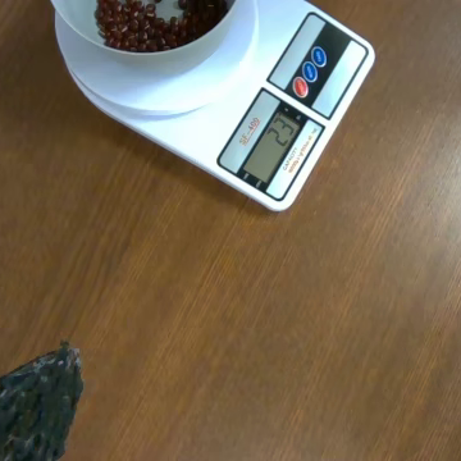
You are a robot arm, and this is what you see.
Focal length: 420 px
Hand cam up/down from the gripper's centerline for the scale @ 245,113:
up
the scale @ 245,113 lateral offset from jaws (cm):
left 2.6
alignment offset from the tool axis to the bowl @ 176,59 (cm):
left 6.4 and up 5.5
the display @ 282,132 left-right offset from the gripper axis (cm):
right 0.1
forward fingertip travel left to the display @ 282,132 (cm):
23.6
